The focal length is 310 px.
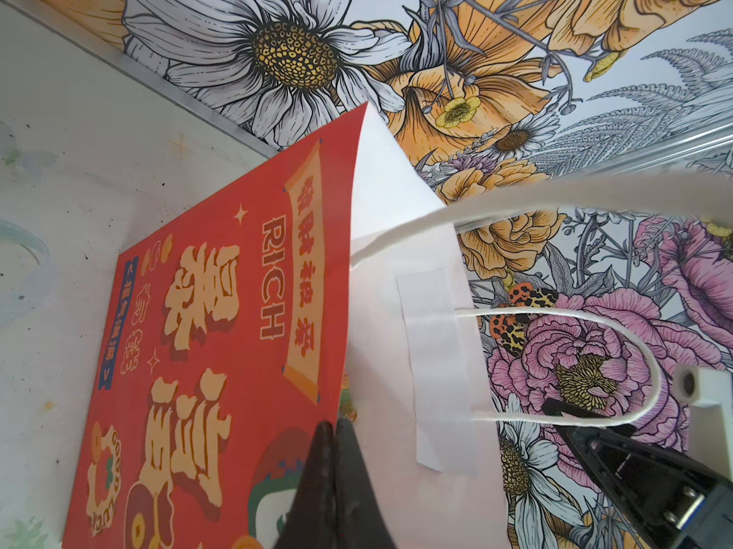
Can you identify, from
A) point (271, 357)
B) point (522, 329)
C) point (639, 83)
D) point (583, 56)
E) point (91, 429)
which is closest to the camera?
point (271, 357)

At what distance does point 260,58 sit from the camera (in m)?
0.352

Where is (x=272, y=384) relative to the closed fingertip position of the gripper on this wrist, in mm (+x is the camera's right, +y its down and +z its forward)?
(-23, -11, 14)

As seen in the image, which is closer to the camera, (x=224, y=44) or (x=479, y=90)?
(x=224, y=44)

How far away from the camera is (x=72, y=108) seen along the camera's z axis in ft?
0.839

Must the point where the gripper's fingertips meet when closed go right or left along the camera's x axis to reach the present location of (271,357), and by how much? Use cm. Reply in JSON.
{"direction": "left", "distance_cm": 2.5}

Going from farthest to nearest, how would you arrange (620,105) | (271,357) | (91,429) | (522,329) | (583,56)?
(522,329) > (620,105) > (583,56) > (91,429) > (271,357)

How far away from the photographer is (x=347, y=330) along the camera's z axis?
95 millimetres

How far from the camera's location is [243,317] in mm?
129

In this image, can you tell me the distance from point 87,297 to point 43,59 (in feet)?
0.682

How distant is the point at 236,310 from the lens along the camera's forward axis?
133 mm

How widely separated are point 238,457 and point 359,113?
0.438 ft

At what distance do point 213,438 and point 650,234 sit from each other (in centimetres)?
79.0

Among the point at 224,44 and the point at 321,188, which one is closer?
the point at 321,188

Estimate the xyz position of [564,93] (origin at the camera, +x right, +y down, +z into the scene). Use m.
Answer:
(0.287, -0.250, 0.479)

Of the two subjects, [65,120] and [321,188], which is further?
[65,120]

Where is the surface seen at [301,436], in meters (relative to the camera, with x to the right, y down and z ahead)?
(-0.021, 0.047, 0.096)

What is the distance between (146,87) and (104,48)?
0.154ft

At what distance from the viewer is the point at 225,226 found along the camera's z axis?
157 millimetres

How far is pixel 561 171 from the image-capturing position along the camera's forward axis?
2.241 feet

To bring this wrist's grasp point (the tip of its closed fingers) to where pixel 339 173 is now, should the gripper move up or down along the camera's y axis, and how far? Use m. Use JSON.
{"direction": "up", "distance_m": 0.084}

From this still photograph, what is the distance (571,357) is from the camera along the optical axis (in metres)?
0.670

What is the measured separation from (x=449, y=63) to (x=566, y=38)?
138 mm

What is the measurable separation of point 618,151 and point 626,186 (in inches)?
28.03

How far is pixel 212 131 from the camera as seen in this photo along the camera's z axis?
0.384 m

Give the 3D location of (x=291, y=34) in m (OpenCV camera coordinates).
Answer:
(-0.086, -0.253, 0.332)

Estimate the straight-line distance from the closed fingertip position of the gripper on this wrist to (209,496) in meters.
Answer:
0.065
